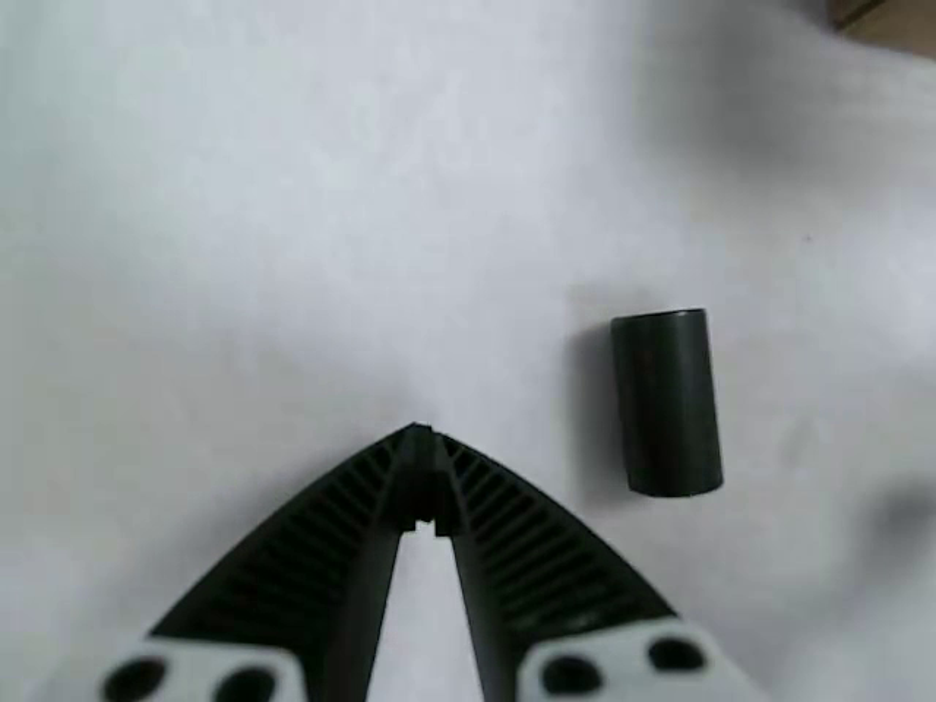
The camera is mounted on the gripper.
**Question:** Range to the spare sleeve?
**Answer:** Measured from the camera, the spare sleeve is 12.5 cm away.

**Question:** What is the maximum extent of the spare sleeve?
**Answer:** Measured end to end, the spare sleeve is approximately 3.5 cm.

**Question:** Any idea how wide the spare sleeve is?
**Answer:** For the spare sleeve, the width is 1.8 cm.

